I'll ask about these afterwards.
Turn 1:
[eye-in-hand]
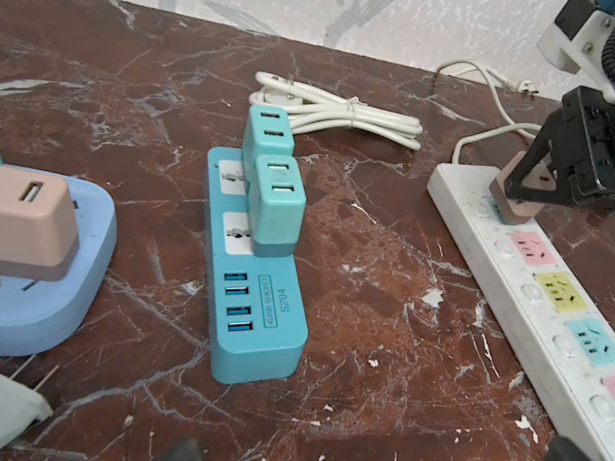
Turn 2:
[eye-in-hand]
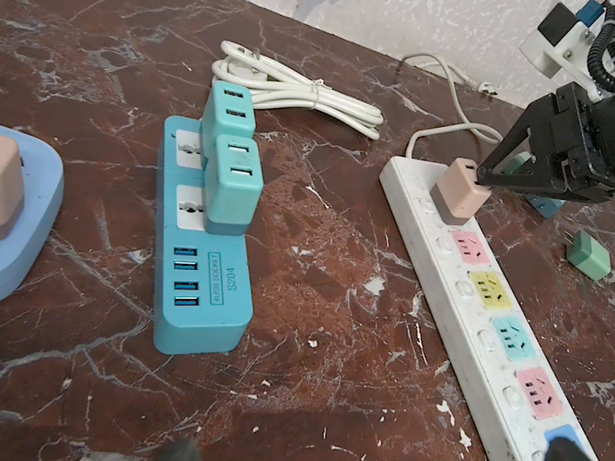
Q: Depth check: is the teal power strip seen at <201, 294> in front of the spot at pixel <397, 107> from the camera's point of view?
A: yep
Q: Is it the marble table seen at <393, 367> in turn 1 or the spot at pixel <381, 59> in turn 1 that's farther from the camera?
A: Farther: the spot at pixel <381, 59> in turn 1
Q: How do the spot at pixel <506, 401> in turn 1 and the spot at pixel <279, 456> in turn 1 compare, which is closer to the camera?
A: Pretty sure it's the spot at pixel <279, 456> in turn 1.
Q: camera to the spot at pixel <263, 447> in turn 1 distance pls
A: 0.239m or so.
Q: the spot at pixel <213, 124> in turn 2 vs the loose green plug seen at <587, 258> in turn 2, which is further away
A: The loose green plug seen at <587, 258> in turn 2 is the more distant one.
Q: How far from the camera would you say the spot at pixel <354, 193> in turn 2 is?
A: It's 0.414m away.
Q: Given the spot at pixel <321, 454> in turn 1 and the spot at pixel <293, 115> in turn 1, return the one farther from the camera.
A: The spot at pixel <293, 115> in turn 1.
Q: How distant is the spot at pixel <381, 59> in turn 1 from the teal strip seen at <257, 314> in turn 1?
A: Looks like 0.488m.
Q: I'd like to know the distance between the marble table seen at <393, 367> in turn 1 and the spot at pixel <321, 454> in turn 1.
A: 0.070m or so.
